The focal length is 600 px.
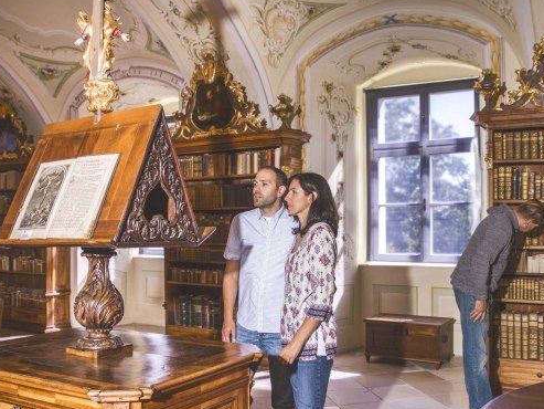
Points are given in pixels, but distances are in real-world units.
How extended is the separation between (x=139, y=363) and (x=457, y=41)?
16.8 ft

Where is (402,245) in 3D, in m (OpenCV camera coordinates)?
(1.58, 0.50, 7.17)

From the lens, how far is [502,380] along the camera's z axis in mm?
4902

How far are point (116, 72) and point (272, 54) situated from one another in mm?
2536

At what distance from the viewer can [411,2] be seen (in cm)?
576

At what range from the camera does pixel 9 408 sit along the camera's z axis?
1.85m

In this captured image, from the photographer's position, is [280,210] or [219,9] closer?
[280,210]

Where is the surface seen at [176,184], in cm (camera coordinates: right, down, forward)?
(-32, -7, 204)

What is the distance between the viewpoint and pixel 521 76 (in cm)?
493

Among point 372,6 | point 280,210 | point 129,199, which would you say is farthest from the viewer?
point 372,6

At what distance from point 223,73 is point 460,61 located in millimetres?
2570

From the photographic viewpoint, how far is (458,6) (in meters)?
5.57

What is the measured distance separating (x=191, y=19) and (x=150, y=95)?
2669 mm

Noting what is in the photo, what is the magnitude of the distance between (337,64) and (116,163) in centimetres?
512

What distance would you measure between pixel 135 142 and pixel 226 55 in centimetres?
476

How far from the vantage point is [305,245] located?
8.15 feet

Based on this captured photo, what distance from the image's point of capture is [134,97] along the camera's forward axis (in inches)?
346

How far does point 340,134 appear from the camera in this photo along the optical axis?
6.93 m

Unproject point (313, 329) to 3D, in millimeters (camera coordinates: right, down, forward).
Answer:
(167, 496, 2362)

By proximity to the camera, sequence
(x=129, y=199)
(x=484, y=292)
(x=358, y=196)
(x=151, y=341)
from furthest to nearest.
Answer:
(x=358, y=196) → (x=484, y=292) → (x=151, y=341) → (x=129, y=199)

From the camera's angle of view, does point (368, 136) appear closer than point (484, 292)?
No

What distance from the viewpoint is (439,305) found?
6.61 metres
